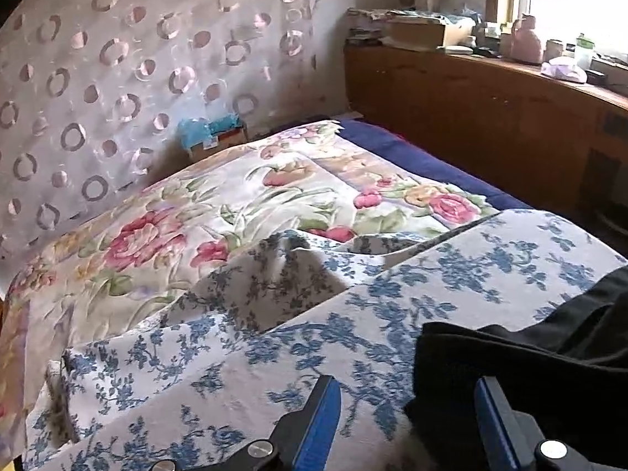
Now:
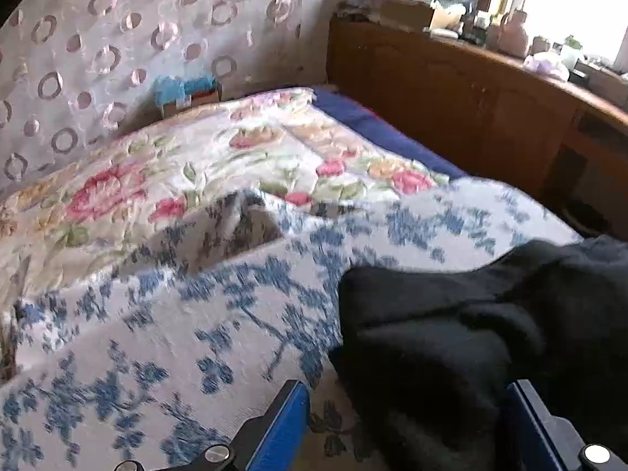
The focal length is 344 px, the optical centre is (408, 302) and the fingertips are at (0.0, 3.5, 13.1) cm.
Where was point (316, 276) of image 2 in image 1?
[380, 330]
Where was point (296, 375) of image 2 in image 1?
[372, 430]
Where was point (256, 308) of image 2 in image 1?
[324, 367]
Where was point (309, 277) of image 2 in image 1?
[373, 331]
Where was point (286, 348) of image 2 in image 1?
[360, 404]
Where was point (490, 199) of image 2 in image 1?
[535, 229]
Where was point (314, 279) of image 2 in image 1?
[378, 333]
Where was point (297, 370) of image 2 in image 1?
[373, 425]
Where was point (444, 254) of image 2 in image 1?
[499, 295]
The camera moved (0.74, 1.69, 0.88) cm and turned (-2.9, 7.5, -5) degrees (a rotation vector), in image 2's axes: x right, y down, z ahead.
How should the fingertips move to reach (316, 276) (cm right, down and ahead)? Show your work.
Same point in image 1: (380, 330)
Lens distortion: small
Corrected for the turn = (380, 330) rotated by (2.9, -7.5, 5) degrees = (332, 308)
Disparity in y = 308 − 276 = 32 px
Pixels from centre = 308 − 302 = 6 px
Depth = (focal length × move down − pixels from centre × move ahead) / disparity = (344 × 1.69 − 6 × 0.88) / 32 = (581.36 − 5.28) / 32 = 576.08 / 32 = 18.0 cm
Right of the camera = (x − centre x) × depth / focal length = (316 − 408) × 18.0 / 344 = -4.8 cm
Down from the camera = (y − centre y) × depth / focal length = (276 − 302) × 18.0 / 344 = -1.4 cm
Offset = (right, down, depth) − fingertips = (-4.8, -1.4, 18.0) − (0.0, 3.5, 13.1) = (-4.8, -4.9, 4.9) cm
Between the fingers? no
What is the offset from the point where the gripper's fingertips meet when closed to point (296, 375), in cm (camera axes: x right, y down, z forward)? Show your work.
Same point in image 1: (372, 430)
Lens distortion: too large to triangulate
Depth by eye ≈ 13.8 cm
Right of the camera ≈ -4.7 cm
Down from the camera ≈ 3.1 cm
Offset = (right, down, depth) − fingertips = (-4.7, 3.1, 13.8) − (0.0, 3.5, 13.1) = (-4.7, -0.4, 0.7) cm
Between the fingers? maybe
